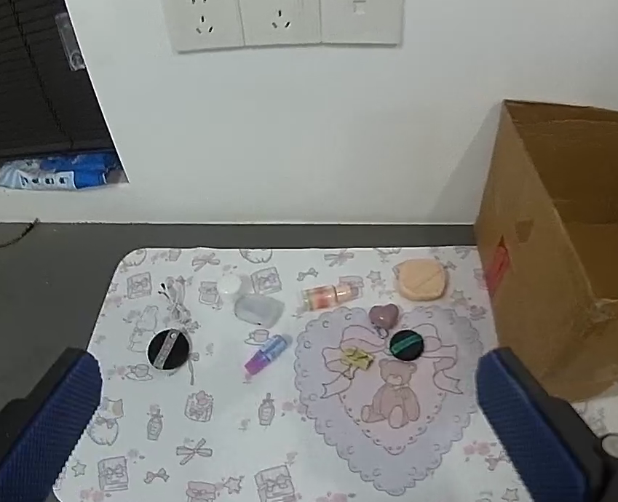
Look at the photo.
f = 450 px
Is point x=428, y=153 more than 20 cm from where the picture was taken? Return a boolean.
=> True
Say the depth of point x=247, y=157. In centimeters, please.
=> 57.3
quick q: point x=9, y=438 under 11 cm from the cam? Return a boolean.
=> True
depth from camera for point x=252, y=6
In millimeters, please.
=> 410
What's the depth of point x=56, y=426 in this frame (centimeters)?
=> 8.3
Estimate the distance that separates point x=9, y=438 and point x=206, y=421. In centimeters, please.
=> 43.6
